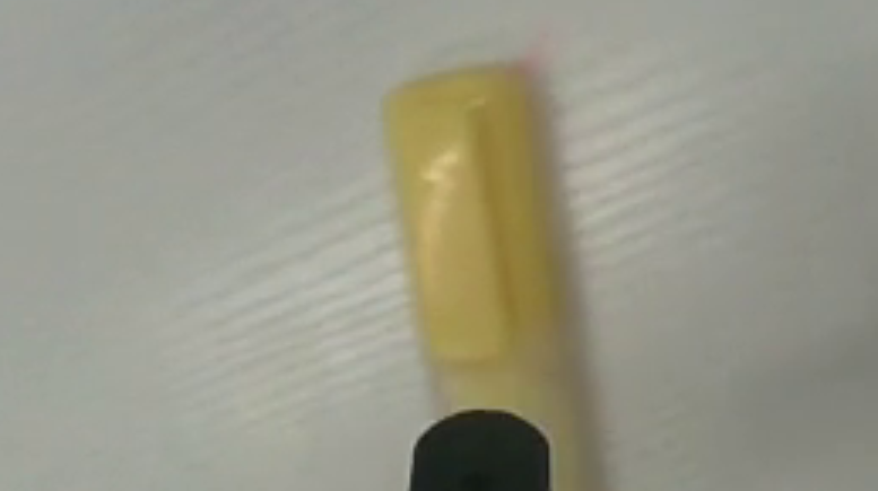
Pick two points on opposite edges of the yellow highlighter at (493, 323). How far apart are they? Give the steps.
Real size ≈ 2.5 cm
Edges: (421, 335), (568, 311)
Apparent size = √((568 − 421)² + (335 − 311)²) = 149 px
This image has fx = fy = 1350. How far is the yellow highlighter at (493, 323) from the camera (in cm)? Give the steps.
Distance from the camera = focal length × real size ÷ apparent size = 1350 × 2.5 ÷ 149 = 22.7 cm
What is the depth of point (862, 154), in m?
0.202
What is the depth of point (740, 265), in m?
0.212
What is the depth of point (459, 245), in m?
0.209
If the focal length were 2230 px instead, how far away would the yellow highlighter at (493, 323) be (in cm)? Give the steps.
Distance from the camera = focal length × real size ÷ apparent size = 2230 × 2.5 ÷ 149 = 37.4 cm
